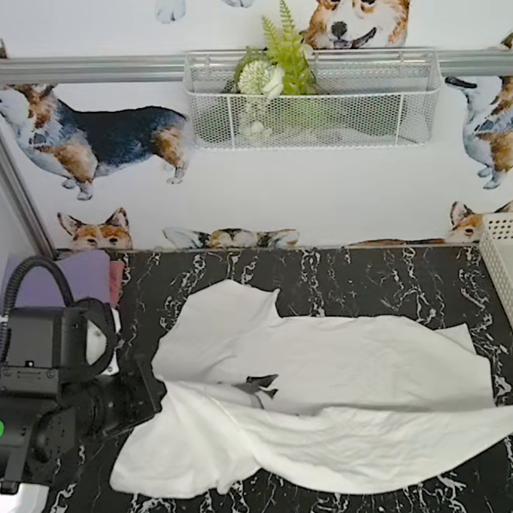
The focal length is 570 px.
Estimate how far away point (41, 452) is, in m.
0.433
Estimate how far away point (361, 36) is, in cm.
93.5
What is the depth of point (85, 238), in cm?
125.9
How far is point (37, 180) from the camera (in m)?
1.116
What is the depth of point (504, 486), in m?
0.905
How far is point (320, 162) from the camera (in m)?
1.116
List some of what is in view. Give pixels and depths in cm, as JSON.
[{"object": "artificial green fern plant", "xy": [280, 67], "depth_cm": 83.4}]
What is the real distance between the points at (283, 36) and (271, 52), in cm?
2.7
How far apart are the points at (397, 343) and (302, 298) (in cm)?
21.0
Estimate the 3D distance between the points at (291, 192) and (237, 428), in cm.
58.9
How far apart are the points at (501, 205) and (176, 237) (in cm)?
70.0
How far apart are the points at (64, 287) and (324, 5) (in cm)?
61.6
